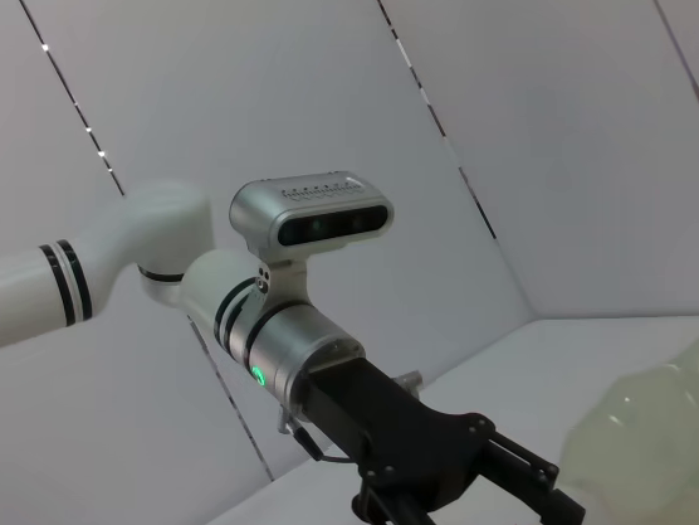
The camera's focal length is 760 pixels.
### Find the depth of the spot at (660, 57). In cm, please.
65.0

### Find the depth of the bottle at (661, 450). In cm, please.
50.0

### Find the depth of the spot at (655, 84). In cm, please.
66.9

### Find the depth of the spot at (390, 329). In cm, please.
98.0

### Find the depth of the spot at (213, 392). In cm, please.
91.7

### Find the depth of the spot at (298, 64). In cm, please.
95.5

